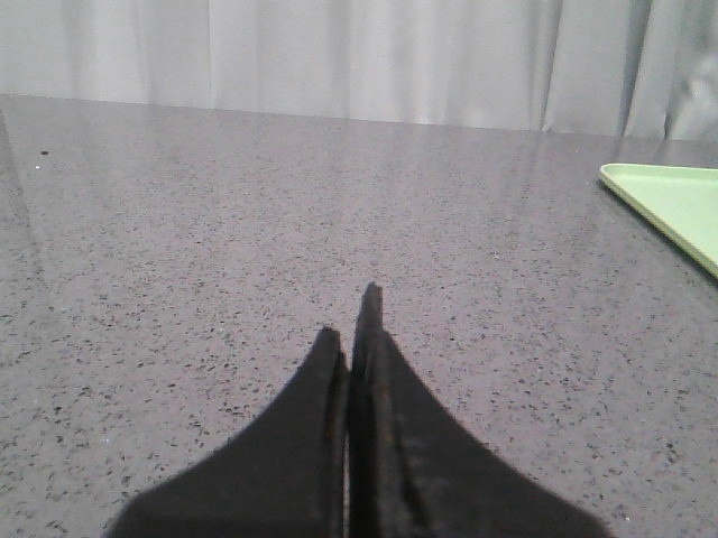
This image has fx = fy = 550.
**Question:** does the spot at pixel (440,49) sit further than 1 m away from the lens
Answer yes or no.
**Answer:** no

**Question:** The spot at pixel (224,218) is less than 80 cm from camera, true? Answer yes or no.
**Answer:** yes

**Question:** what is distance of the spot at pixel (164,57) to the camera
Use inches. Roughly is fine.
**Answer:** 28 in

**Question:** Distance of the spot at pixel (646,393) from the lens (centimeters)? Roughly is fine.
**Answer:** 25 cm

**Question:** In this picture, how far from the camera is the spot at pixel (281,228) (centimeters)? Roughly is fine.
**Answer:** 39 cm

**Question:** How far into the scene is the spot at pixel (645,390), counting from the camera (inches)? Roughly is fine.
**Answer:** 10 in

